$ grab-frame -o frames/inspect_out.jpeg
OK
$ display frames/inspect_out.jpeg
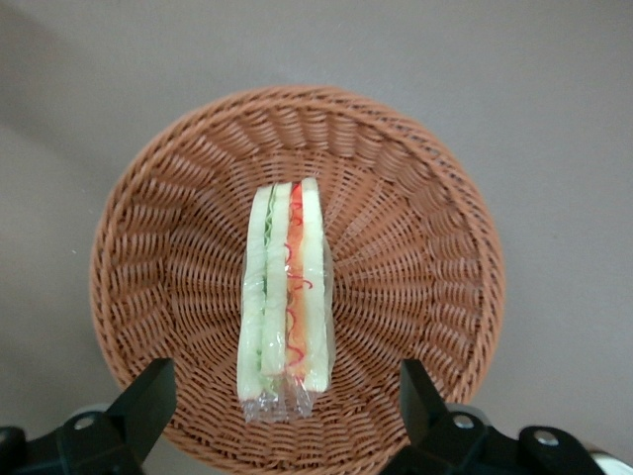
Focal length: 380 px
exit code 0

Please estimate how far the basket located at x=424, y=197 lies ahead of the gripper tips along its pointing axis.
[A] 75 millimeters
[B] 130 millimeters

B

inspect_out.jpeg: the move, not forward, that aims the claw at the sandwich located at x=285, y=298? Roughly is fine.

7 millimeters left, then 11 millimeters up.

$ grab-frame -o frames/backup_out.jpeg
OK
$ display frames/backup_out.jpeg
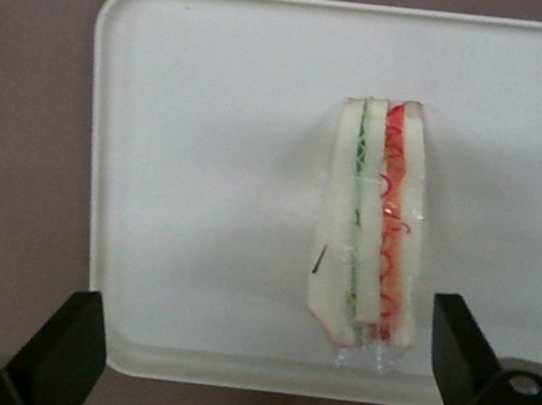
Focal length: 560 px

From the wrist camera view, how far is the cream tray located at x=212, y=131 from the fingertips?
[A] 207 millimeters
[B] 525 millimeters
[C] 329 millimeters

A

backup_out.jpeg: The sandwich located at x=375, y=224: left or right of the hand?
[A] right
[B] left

A

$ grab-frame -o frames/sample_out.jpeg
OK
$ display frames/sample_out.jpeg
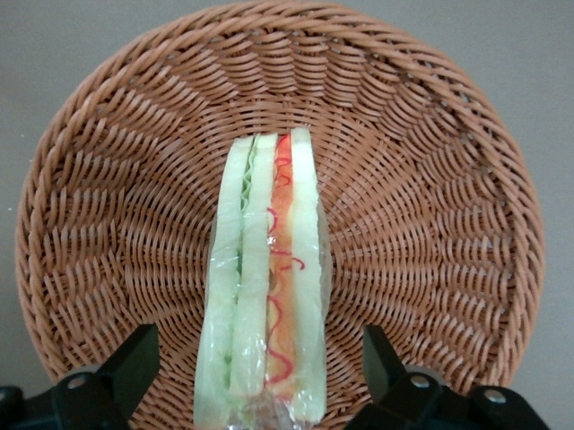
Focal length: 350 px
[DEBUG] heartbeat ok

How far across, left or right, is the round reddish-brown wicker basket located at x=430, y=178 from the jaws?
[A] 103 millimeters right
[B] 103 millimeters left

A

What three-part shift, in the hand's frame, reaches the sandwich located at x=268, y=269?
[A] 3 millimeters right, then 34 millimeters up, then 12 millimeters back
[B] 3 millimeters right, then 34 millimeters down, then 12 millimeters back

A

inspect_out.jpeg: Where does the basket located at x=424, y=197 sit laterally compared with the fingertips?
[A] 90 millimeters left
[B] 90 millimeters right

B

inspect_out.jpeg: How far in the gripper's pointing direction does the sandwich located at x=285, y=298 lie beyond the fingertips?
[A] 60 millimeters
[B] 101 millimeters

A

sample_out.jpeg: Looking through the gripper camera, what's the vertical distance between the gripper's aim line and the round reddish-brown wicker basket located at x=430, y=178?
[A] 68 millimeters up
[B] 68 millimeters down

A

